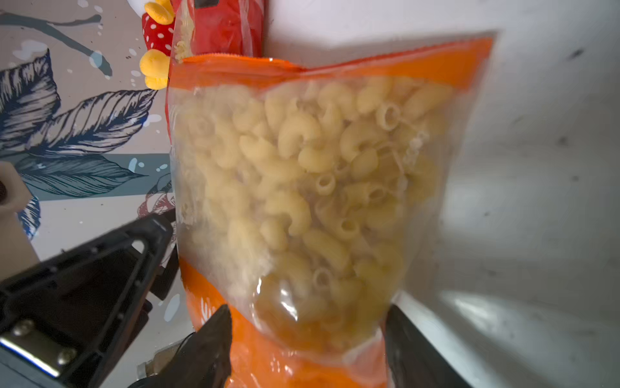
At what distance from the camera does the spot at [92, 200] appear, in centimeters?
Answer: 44.1 centimeters.
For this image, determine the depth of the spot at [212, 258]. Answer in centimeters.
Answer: About 12.3 centimeters from the camera.
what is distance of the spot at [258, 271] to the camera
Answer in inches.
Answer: It's about 3.9 inches away.
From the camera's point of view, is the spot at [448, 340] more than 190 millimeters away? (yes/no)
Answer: no
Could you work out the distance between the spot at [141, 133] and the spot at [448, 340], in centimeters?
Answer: Approximately 60.0 centimeters.
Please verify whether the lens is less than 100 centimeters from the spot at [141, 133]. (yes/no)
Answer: yes
